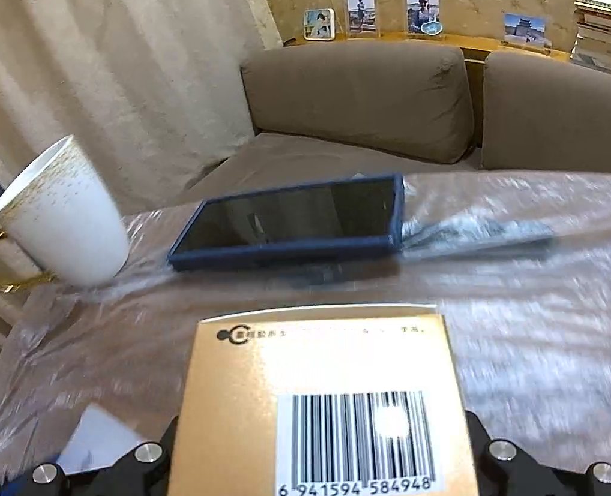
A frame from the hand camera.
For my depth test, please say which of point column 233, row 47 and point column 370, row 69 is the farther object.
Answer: Point column 233, row 47 sits farther back.
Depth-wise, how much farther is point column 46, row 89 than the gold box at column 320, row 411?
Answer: It's 85.5 centimetres deeper.
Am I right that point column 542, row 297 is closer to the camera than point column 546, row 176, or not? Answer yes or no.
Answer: yes
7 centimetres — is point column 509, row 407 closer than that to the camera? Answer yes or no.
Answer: no
